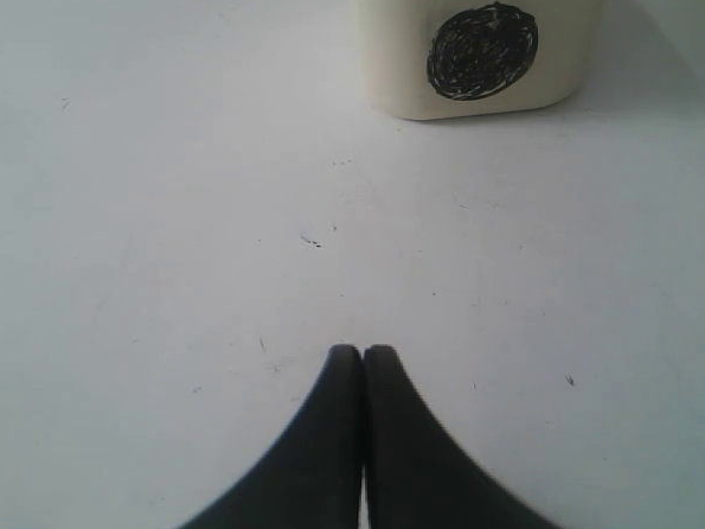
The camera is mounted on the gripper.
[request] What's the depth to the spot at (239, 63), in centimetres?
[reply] 47.2 centimetres.
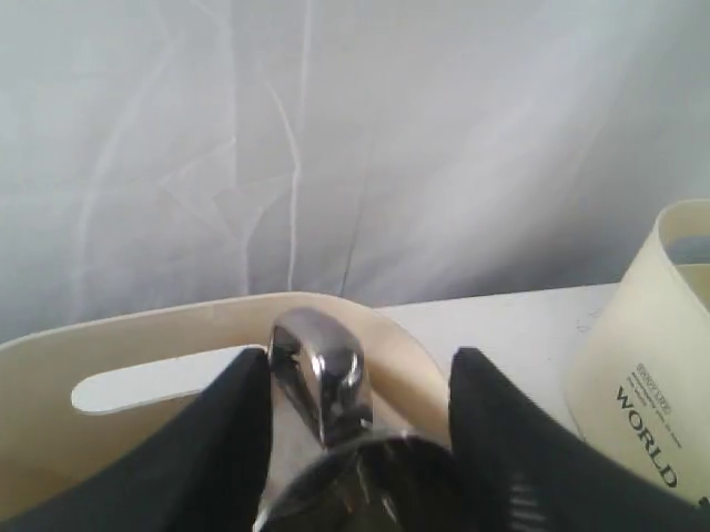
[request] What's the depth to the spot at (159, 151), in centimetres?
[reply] 35.7 centimetres.
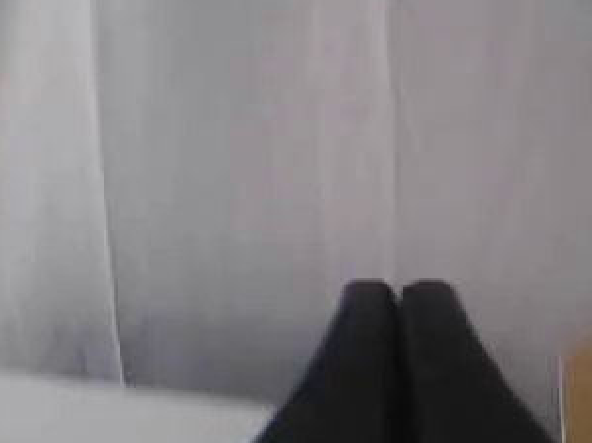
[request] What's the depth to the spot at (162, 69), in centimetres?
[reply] 64.7 centimetres.
